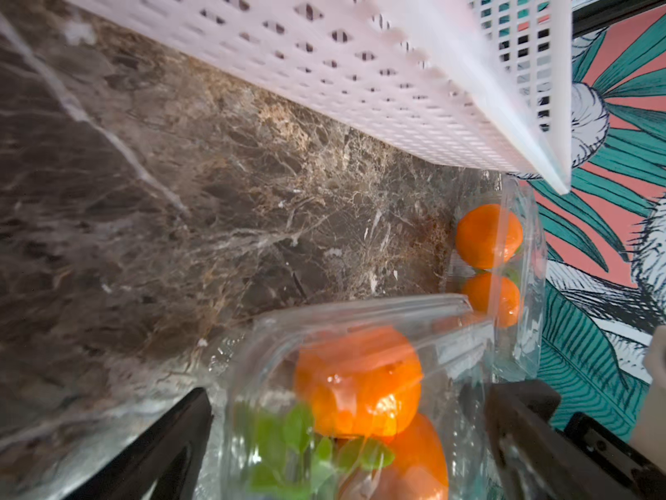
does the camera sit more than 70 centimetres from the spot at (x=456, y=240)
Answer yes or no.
No
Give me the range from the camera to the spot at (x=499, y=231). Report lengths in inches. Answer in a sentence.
Along the camera's viewing axis, the spot at (x=499, y=231) is 10.1 inches out.
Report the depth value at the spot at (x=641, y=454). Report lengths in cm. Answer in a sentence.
The spot at (x=641, y=454) sits 15.2 centimetres from the camera.
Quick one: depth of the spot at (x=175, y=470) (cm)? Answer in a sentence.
The spot at (x=175, y=470) has a depth from the camera of 8.5 centimetres.
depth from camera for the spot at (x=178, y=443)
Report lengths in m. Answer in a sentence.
The spot at (x=178, y=443) appears at a camera distance of 0.081 metres.
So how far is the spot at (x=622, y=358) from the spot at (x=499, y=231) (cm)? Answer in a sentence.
The estimated distance from the spot at (x=499, y=231) to the spot at (x=622, y=358) is 40.5 centimetres.
